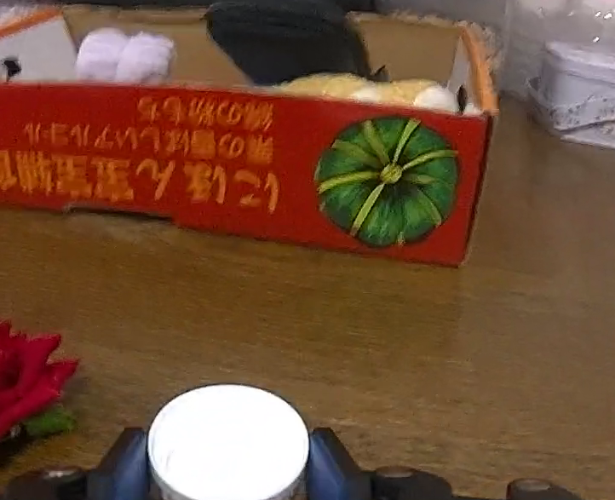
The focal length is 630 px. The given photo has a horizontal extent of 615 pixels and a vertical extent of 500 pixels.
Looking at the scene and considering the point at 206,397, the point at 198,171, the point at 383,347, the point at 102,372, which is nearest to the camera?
the point at 206,397

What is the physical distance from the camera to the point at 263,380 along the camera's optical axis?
0.21m

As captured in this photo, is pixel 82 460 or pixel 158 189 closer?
pixel 82 460

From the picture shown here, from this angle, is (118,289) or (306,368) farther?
(118,289)

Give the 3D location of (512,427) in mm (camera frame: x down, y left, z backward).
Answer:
(57, -69, -195)

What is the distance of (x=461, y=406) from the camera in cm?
20.2

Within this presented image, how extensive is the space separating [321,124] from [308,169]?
21 mm

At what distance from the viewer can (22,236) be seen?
0.931 ft

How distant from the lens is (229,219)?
285 millimetres

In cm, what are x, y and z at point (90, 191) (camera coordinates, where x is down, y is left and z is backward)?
(-2.9, 10.3, -29.1)

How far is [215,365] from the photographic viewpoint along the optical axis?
0.21 metres

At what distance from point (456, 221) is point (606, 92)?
0.845 ft

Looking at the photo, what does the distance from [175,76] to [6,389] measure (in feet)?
1.24

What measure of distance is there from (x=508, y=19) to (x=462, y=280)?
282 millimetres

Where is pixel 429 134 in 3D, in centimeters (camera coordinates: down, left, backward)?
(-4.6, -4.9, -24.5)

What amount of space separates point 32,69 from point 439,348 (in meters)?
0.37

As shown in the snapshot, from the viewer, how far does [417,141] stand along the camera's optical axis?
0.25 m

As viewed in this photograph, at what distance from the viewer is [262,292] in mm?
253

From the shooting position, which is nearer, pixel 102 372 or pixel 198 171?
pixel 102 372

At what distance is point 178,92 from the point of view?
25.6 cm

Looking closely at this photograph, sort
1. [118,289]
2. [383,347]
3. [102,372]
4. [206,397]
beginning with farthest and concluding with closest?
[118,289]
[383,347]
[102,372]
[206,397]

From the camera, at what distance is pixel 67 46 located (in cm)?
48.2

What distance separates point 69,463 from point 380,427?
9.6cm
